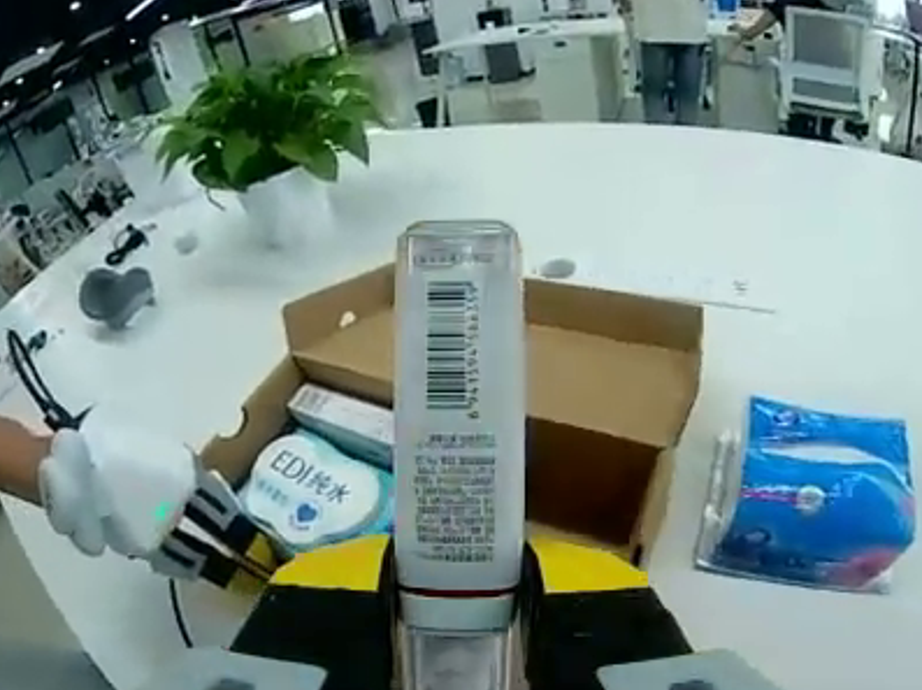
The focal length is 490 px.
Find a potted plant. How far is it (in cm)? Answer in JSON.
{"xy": [275, 124], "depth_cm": 65.2}
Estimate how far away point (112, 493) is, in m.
0.179
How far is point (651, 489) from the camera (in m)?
0.225
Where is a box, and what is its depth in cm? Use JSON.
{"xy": [595, 382], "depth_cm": 33.1}
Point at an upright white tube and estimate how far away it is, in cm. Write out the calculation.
Pixel: (458, 430)
Edge pixels: (395, 476), (523, 476)
Size in pixels = 523 - 395 = 128 px
Physical size ≈ 2.6 cm
Distance = focal length * physical size / size in pixels = 490 * 2.6 / 128 = 10.0 cm
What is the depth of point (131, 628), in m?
0.285
